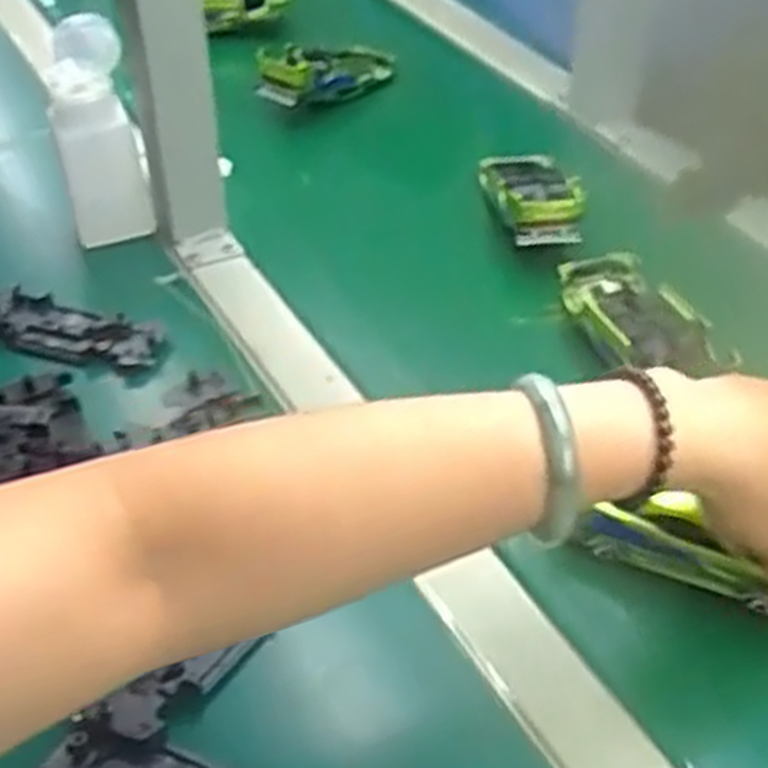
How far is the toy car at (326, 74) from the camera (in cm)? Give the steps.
Endpoints: (258, 77), (394, 77)
Physical size: about 11.0 cm
Apparent size = 394 - 258 = 136 px
Focal length: about 1090 px
Depth = focal length * physical size / apparent size = 1090 * 11.0 / 136 = 88.2 cm
